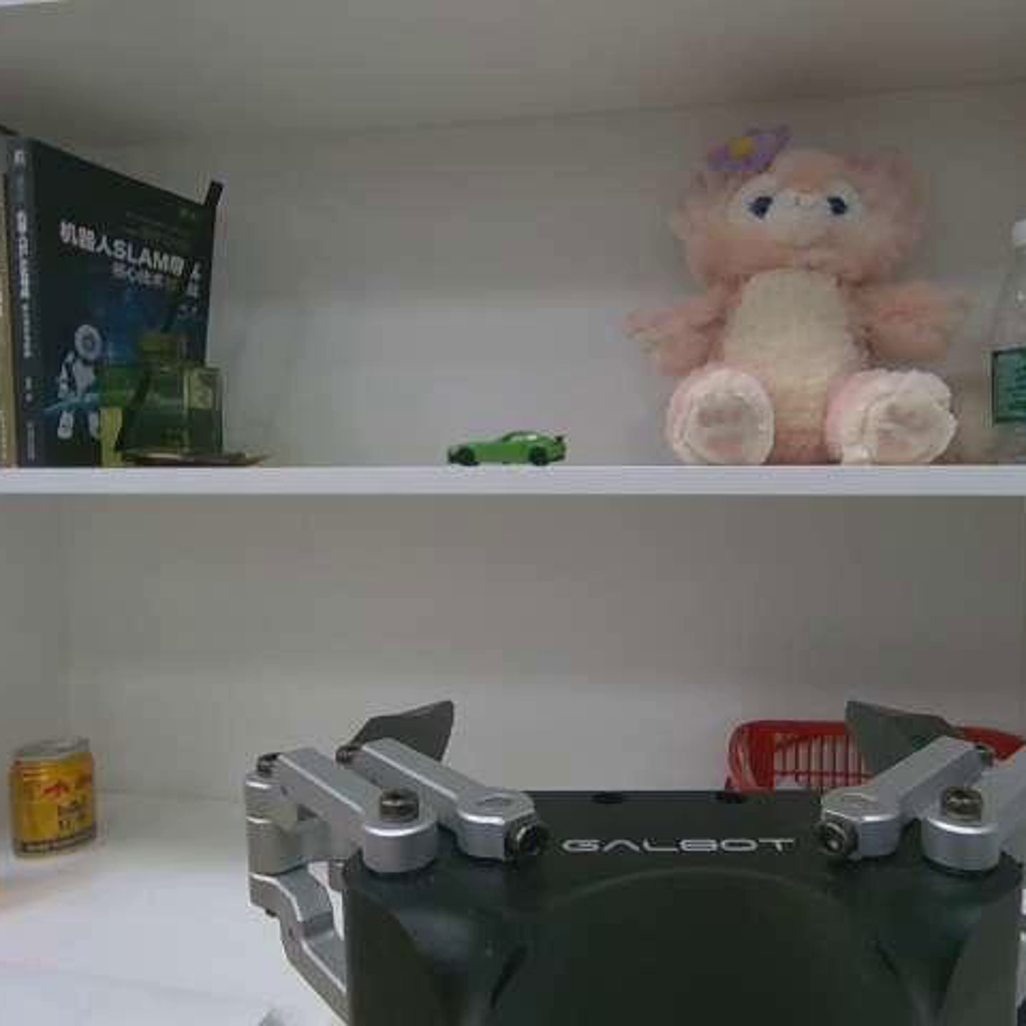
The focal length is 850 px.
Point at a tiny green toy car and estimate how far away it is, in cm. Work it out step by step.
Pixel: (522, 447)
Edge pixels: (449, 448), (565, 448)
Apparent size = 565 − 449 = 116 px
Real size ≈ 7.9 cm
Distance = focal length × real size / apparent size = 850 × 7.9 / 116 = 57.9 cm
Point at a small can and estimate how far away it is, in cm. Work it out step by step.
Pixel: (52, 770)
Edge pixels: (50, 741), (55, 852)
Apparent size = √((55 − 50)² + (852 − 741)²) = 111 px
Real size ≈ 9.7 cm
Distance = focal length × real size / apparent size = 850 × 9.7 / 111 = 74.3 cm
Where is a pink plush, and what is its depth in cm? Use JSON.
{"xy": [798, 236], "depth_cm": 62.0}
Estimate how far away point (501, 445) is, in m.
0.57
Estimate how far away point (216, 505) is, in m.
0.85
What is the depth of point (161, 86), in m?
0.70
